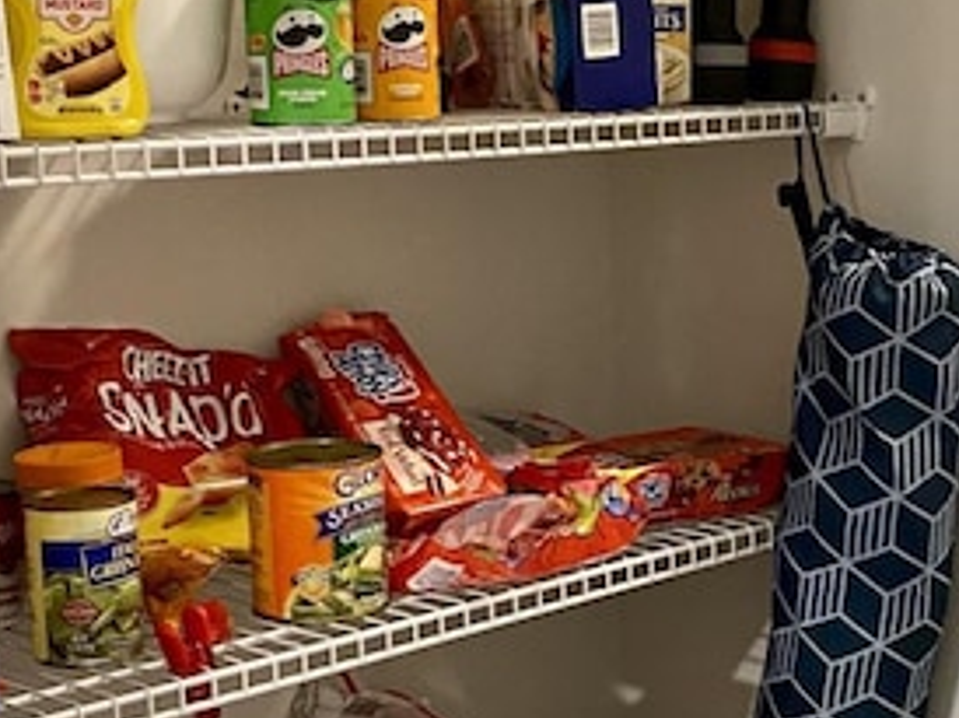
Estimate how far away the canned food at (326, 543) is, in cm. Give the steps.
Edges: (314, 439), (314, 622)
Real size ≈ 14.0 cm
Size in the image = 622 − 439 = 183 px
Focal length ≈ 2250 px
Depth = focal length × real size ÷ size in the image = 2250 × 14.0 ÷ 183 = 172.1 cm
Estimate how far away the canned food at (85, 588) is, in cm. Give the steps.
Edges: (78, 492), (92, 669)
Real size ≈ 12.5 cm
Size in the image = √((92 − 78)² + (669 − 492)²) = 178 px
Depth = focal length × real size ÷ size in the image = 2250 × 12.5 ÷ 178 = 158.0 cm
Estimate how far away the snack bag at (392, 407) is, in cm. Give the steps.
Edges: (313, 318), (455, 514)
Real size ≈ 20.7 cm
Size in the image = √((455 − 313)² + (514 − 318)²) = 242 px
Depth = focal length × real size ÷ size in the image = 2250 × 20.7 ÷ 242 = 192.5 cm
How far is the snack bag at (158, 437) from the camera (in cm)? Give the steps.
Edges: (17, 429), (305, 429)
Real size ≈ 22.7 cm
Size in the image = 305 − 17 = 288 px
Depth = focal length × real size ÷ size in the image = 2250 × 22.7 ÷ 288 = 177.3 cm
